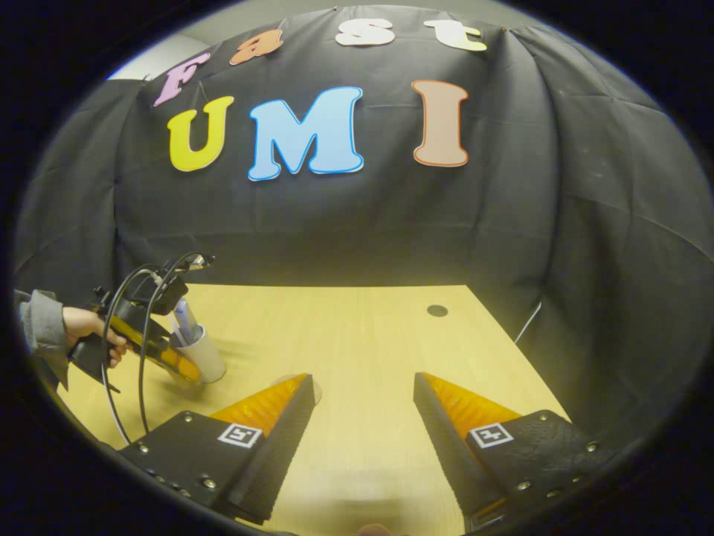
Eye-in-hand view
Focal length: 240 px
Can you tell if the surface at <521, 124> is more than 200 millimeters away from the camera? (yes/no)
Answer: yes
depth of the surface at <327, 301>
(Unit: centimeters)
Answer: 63.1 centimeters
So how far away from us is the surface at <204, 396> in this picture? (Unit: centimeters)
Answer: 29.9 centimeters
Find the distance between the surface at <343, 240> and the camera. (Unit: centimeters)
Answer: 68.4 centimeters
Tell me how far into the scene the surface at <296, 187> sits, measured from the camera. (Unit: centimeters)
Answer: 64.5 centimeters
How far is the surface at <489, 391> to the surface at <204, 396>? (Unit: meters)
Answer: 0.497 meters
